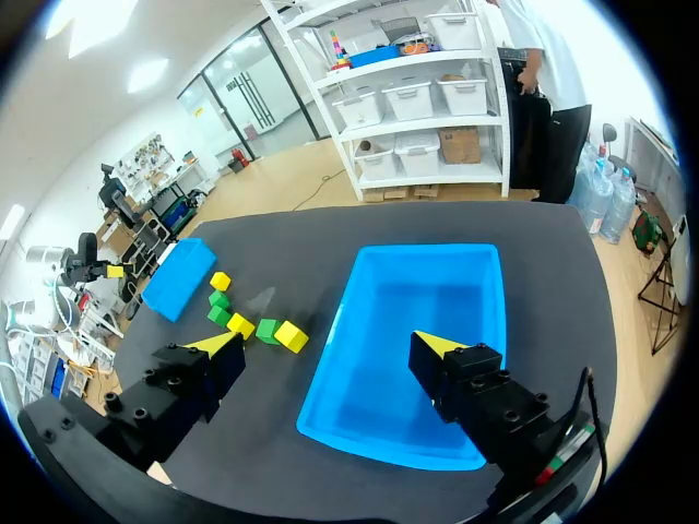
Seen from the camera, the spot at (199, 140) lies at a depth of 3957 millimeters.
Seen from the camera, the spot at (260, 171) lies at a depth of 3458 millimeters.
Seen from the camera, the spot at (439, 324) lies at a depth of 252 millimeters.
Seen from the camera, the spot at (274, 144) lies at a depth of 3619 millimeters.
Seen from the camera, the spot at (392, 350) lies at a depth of 257 millimeters.
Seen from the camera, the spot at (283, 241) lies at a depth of 503 millimeters.
